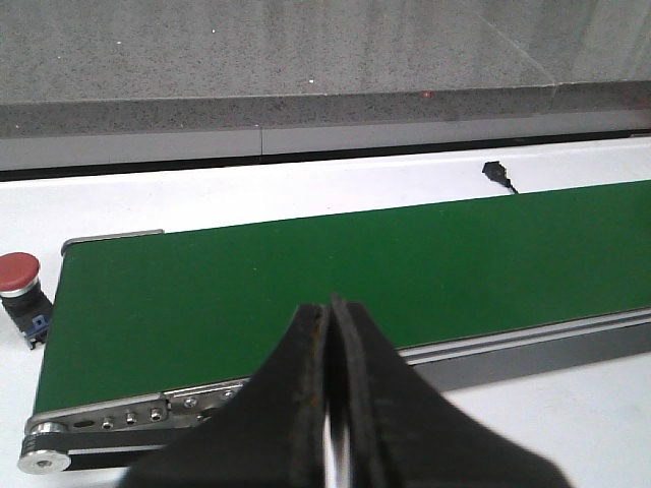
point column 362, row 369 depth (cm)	8.5
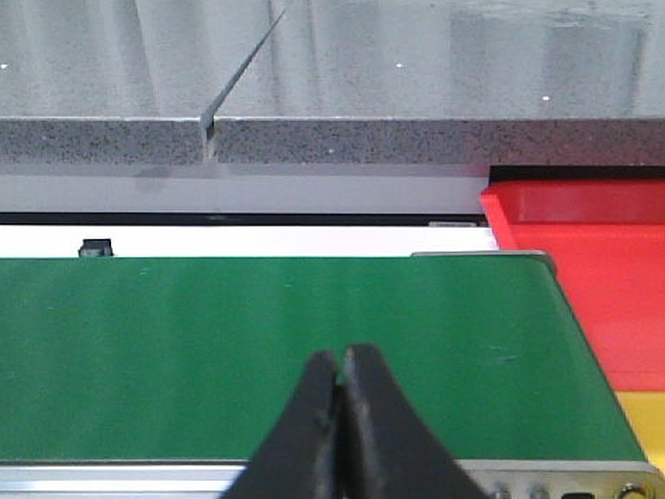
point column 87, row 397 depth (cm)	29.0
